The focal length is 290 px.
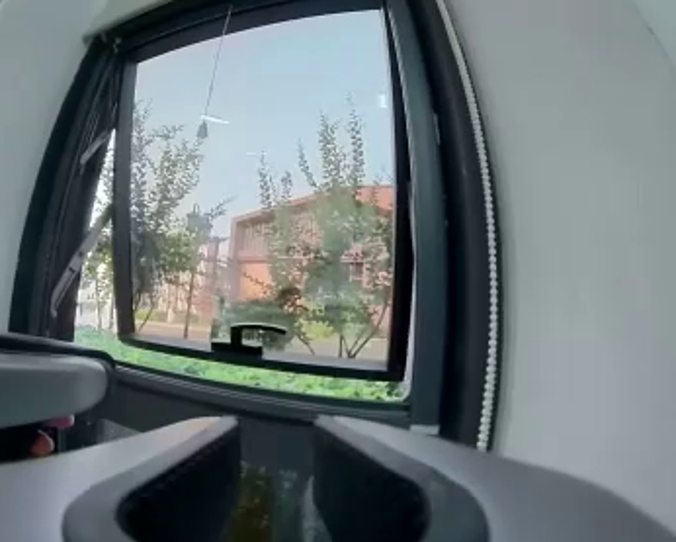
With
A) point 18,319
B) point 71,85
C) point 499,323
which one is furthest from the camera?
point 71,85

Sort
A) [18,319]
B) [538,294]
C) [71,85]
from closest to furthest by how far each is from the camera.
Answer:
[538,294] < [18,319] < [71,85]

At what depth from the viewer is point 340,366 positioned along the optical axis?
1.814 feet

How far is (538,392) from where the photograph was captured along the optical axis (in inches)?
8.10

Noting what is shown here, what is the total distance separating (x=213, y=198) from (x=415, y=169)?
1.375 ft

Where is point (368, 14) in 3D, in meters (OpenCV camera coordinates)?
(0.087, -0.539, 0.520)

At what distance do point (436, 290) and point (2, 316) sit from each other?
0.701 m

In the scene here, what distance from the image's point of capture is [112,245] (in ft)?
1.903

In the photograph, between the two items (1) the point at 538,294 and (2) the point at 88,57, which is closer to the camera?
(1) the point at 538,294

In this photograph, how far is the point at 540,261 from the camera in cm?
22.2

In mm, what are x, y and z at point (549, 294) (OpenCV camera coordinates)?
(160, 17, 206)

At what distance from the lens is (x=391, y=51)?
19.07 inches

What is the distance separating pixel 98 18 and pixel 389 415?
3.257 ft

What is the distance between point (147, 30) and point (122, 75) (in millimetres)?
141

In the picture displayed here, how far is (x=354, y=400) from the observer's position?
33.1 centimetres

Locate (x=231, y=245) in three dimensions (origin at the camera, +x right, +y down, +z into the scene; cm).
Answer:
(-21.7, -5.3, 57.6)

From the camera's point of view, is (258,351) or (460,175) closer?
(460,175)

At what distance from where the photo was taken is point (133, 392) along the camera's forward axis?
0.343 m

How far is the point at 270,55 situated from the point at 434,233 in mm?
534

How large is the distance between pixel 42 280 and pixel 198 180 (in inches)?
15.10

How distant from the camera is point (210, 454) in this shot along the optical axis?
0.248 ft

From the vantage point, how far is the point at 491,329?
279mm
